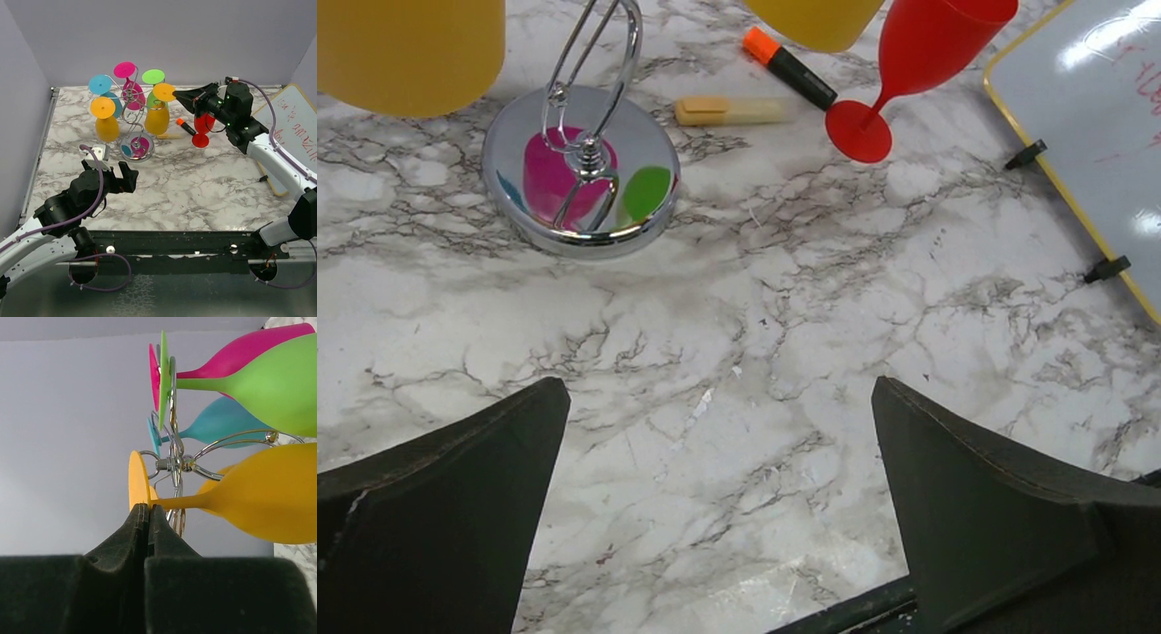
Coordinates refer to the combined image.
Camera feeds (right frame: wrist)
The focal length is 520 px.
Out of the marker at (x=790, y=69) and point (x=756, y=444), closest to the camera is point (x=756, y=444).
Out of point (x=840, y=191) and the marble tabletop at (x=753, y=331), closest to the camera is the marble tabletop at (x=753, y=331).
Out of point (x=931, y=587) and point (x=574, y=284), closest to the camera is point (x=931, y=587).
